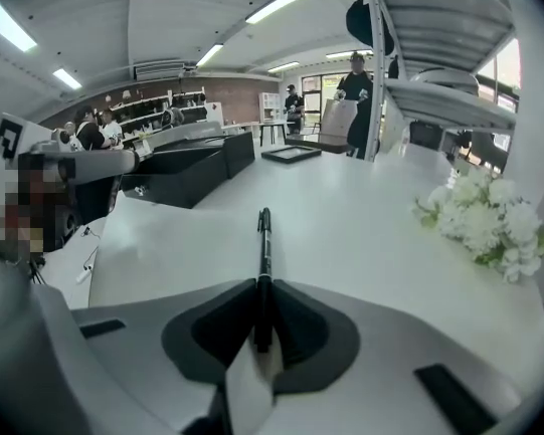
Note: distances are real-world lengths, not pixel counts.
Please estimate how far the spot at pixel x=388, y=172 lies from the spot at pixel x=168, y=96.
Approx. 197.2 in.
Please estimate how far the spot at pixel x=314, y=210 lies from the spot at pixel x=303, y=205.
Approx. 0.8 in.
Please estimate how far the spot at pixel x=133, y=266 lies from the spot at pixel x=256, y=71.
Approx. 257.1 in.
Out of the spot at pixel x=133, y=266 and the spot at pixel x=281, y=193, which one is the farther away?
The spot at pixel x=281, y=193.
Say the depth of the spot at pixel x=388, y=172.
Approx. 12.5 in.
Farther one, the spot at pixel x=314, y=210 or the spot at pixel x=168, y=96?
The spot at pixel x=168, y=96.
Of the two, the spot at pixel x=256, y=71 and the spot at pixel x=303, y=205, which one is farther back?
The spot at pixel x=256, y=71.
